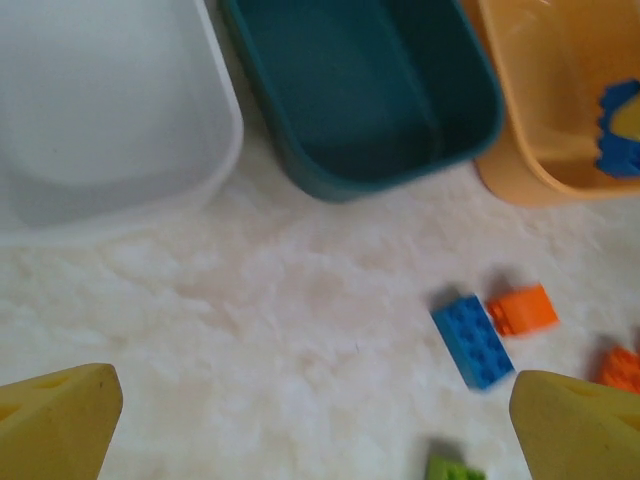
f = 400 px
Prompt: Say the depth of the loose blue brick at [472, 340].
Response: ~28.0 centimeters

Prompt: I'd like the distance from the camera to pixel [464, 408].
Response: ~29.0 centimeters

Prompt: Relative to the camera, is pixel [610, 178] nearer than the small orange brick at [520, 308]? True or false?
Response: False

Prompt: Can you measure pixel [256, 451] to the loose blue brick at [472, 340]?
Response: ~16.6 centimeters

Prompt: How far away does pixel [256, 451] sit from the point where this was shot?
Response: ~25.1 centimeters

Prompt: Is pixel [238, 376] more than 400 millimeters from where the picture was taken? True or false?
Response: False

